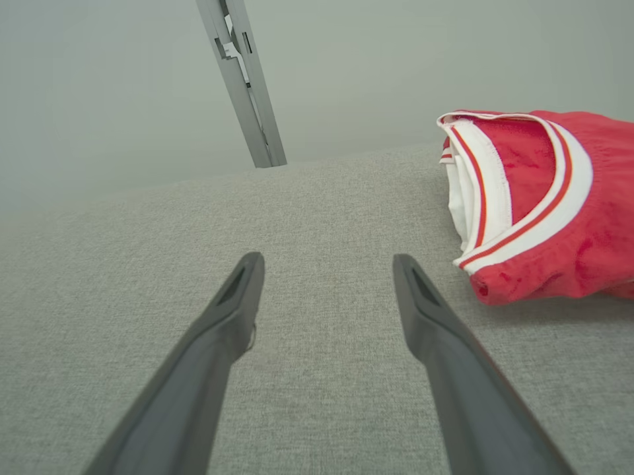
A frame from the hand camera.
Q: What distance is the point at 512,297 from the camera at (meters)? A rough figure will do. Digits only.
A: 0.16
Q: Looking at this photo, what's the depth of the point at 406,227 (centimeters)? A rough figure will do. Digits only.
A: 25
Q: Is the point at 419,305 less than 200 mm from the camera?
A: yes
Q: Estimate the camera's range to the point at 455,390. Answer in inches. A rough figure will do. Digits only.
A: 3
